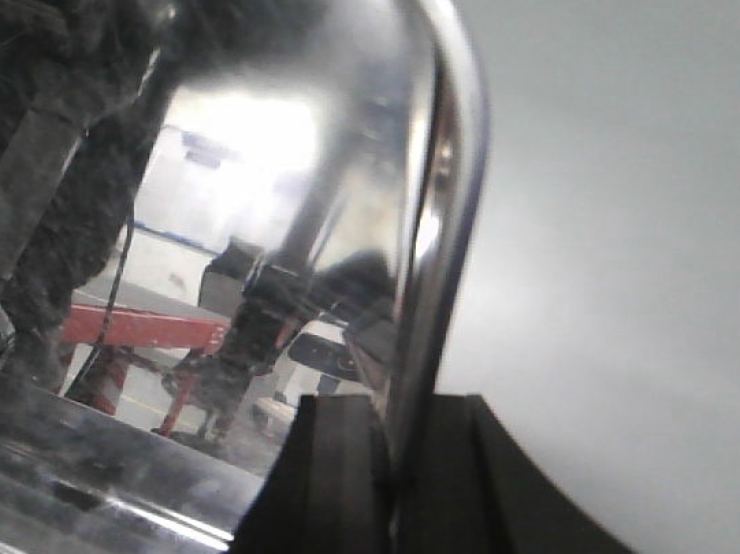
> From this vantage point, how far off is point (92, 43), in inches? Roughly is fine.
9
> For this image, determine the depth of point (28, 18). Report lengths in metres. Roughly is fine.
0.23
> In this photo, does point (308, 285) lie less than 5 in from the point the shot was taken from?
no
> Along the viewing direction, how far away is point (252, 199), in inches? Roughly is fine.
9
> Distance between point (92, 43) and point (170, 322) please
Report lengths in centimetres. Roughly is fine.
10
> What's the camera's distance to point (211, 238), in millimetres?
225
